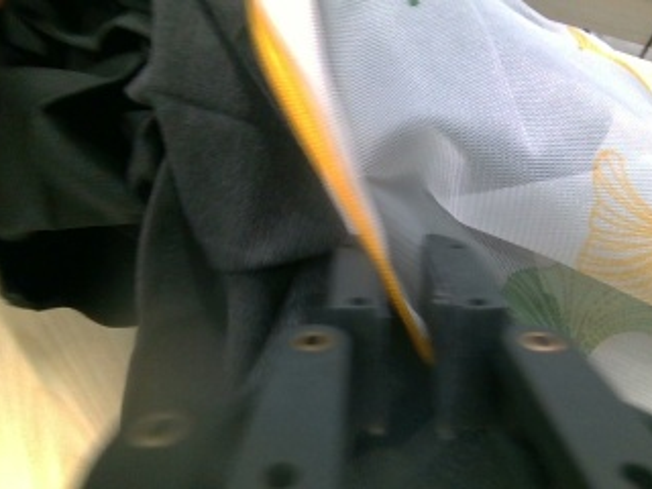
- the surface at (210, 58) depth estimate: 0.10 m
- viewer distance to the surface at (451, 371): 0.07 m
- the surface at (392, 170) compared to the surface at (72, 426), nearer: the surface at (392, 170)
- Euclidean distance the surface at (210, 58) to the surface at (451, 371): 0.08 m
- the surface at (70, 396) camera distance: 0.23 m
- the surface at (11, 445) depth estimate: 0.22 m
